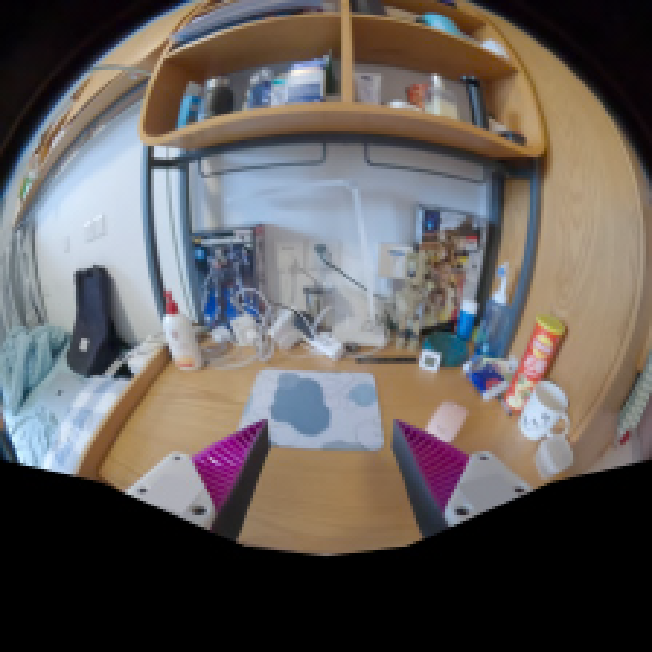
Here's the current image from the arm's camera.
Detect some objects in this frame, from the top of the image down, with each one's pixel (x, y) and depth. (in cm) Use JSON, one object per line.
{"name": "blue bottle", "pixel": [496, 315], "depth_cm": 53.8}
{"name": "blue bottle", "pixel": [467, 318], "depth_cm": 62.6}
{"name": "white power strip", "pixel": [324, 342], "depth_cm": 61.9}
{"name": "white pump bottle", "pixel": [181, 342], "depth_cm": 53.2}
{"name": "small white digital clock", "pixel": [429, 359], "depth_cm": 57.5}
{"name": "red chip can", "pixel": [534, 362], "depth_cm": 36.9}
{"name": "pink computer mouse", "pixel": [449, 417], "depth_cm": 41.8}

